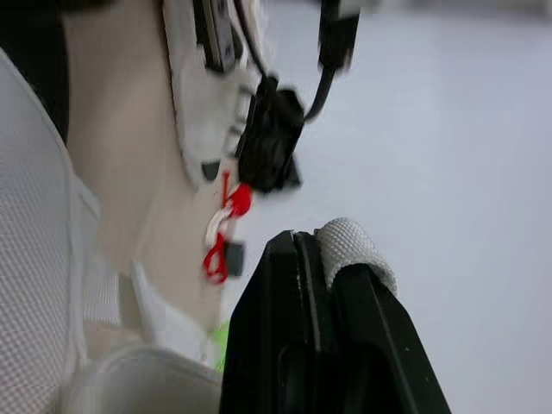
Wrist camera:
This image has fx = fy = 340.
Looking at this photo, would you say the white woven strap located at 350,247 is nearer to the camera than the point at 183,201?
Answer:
Yep
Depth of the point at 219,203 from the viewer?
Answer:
56.8 centimetres
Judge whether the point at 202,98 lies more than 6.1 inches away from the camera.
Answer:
Yep
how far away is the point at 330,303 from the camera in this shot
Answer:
6.5 centimetres
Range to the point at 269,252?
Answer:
7.4 centimetres
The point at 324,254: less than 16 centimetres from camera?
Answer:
Yep
